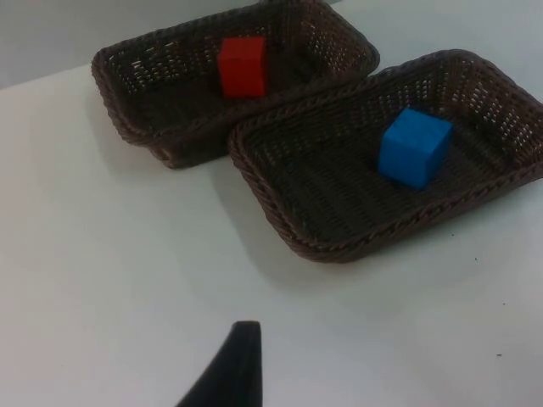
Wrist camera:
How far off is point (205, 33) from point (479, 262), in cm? roughly 40.4 centimeters
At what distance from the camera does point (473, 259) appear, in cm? roughly 46.7 centimeters
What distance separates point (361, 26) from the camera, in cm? roughly 72.7 centimeters
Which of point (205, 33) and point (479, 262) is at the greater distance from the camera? point (205, 33)
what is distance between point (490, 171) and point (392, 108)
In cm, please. roughly 12.2 centimeters
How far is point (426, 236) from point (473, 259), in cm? roughly 4.5 centimeters
